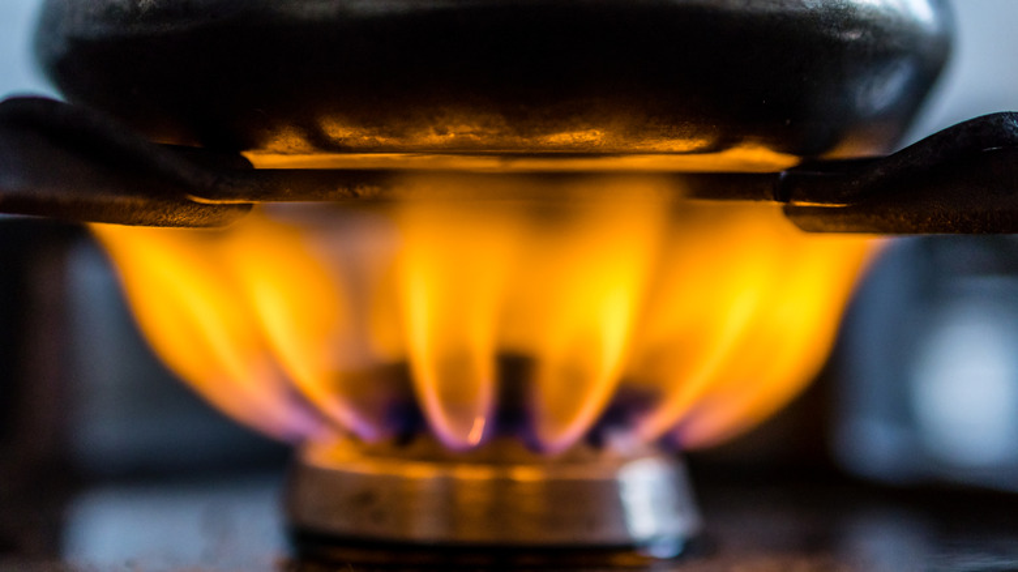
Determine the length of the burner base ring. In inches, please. 1.9
